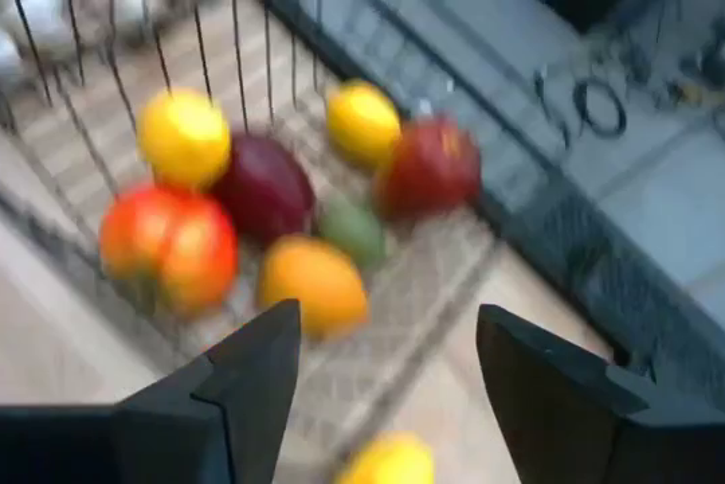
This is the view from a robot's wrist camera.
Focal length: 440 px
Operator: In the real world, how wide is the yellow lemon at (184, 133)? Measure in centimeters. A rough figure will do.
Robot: Somewhere near 5 centimeters.
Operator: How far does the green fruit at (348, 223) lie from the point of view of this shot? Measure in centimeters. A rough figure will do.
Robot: About 30 centimeters.
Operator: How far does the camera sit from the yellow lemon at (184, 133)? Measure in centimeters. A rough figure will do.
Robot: Around 22 centimeters.
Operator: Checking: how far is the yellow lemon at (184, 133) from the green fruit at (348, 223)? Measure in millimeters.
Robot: Just about 122 millimeters.
